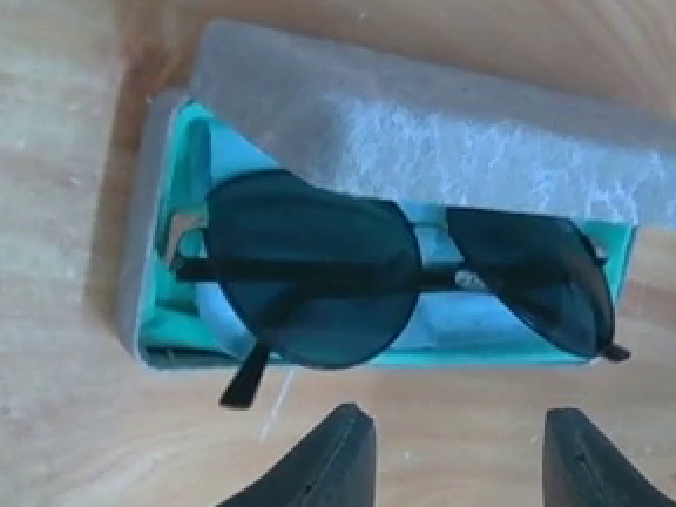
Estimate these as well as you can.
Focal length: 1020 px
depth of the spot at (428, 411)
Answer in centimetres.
31.6 centimetres
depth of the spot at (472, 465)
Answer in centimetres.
33.4 centimetres
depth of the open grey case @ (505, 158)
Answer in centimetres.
19.1 centimetres
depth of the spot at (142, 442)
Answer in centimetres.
26.7 centimetres
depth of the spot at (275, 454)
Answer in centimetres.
29.0 centimetres
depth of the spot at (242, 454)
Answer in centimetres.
28.5 centimetres
